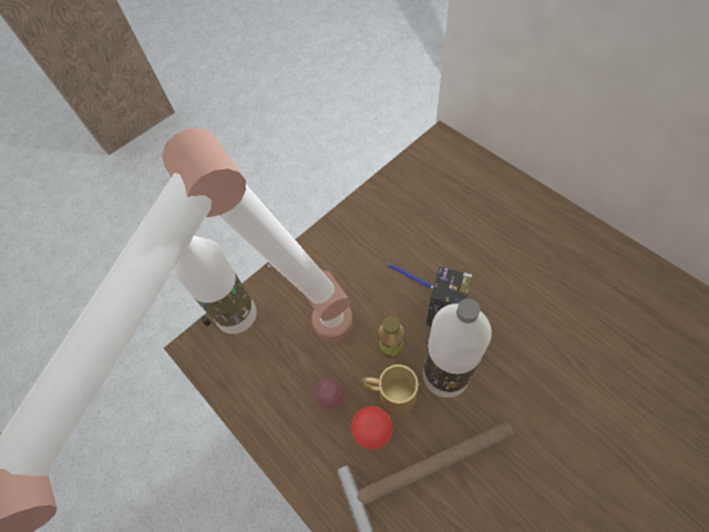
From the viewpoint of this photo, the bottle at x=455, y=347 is 26 inches away.
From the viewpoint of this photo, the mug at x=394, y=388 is 35 inches away.
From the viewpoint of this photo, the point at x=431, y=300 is 34 inches away.
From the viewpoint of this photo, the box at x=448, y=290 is 33 inches away.
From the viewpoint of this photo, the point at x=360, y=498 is 31 inches away.
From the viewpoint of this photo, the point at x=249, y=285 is 41 inches away.
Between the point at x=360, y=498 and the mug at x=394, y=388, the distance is 8 inches.
